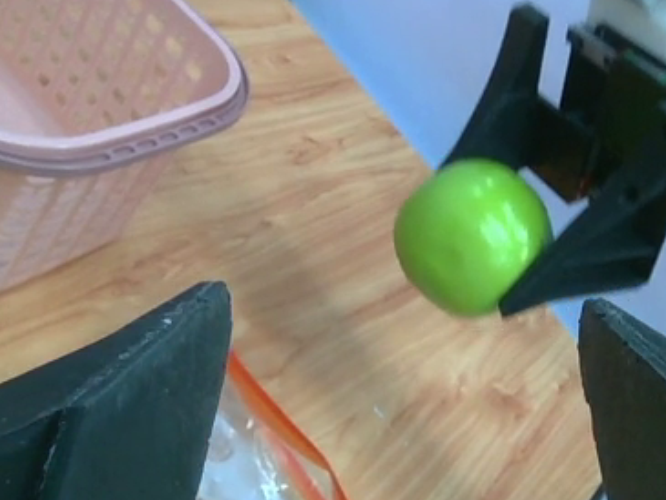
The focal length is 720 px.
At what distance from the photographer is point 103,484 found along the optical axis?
3.72 inches

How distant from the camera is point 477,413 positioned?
2.081 ft

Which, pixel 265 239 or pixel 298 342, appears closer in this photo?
pixel 298 342

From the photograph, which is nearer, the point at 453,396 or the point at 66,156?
the point at 66,156

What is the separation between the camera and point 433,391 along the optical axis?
2.043 ft

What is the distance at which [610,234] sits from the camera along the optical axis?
32.3cm

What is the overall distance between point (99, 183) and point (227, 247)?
19.7 cm

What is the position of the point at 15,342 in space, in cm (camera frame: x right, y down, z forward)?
(-20.0, 5.8, 47.3)

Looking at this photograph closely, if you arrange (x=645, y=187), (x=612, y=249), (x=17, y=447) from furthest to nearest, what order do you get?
(x=612, y=249) → (x=645, y=187) → (x=17, y=447)

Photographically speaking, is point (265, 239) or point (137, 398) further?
point (265, 239)

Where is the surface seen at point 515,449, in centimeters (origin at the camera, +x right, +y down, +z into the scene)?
(16.3, 17.8, 62.9)

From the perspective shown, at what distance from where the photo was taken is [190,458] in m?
0.130

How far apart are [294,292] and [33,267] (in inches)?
8.33

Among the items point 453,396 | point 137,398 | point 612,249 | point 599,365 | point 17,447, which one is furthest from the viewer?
point 453,396

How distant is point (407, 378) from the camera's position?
0.618m

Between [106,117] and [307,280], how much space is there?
0.687 feet

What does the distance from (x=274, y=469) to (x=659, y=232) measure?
30.8 cm

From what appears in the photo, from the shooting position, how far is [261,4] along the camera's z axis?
0.861 m

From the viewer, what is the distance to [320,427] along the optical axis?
546 mm

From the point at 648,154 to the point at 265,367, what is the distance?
34.4 cm

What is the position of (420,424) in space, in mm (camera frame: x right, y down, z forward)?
(74, 145, 596)

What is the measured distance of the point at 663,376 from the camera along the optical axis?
0.315ft

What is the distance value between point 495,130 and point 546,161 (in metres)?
0.040
